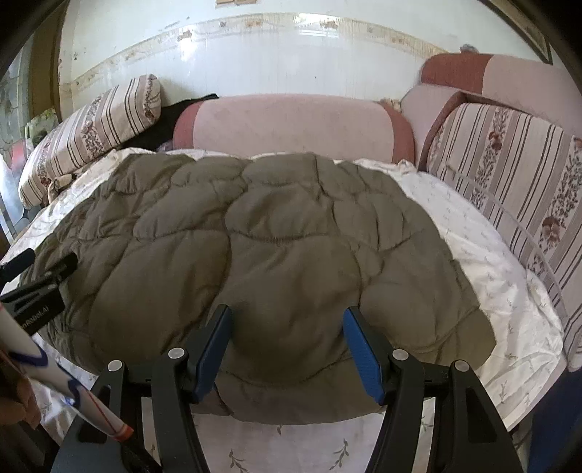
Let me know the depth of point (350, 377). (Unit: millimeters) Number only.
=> 105
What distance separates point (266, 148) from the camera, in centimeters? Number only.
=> 59.0
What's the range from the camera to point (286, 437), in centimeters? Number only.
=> 12.5
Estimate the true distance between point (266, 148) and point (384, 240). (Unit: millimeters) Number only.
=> 517
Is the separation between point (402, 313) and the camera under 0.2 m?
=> yes
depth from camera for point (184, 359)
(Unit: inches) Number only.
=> 2.7
